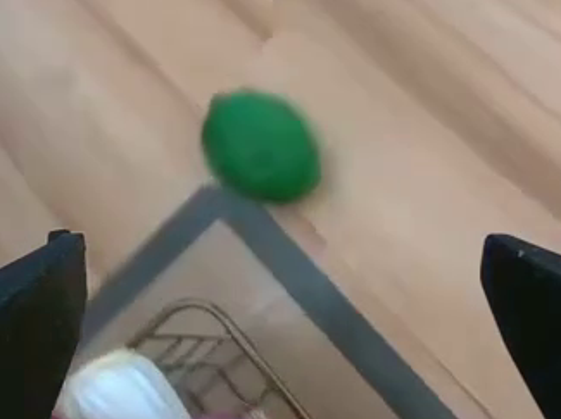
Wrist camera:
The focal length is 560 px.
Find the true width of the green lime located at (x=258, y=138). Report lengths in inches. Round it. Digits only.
3
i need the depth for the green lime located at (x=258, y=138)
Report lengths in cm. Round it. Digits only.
35
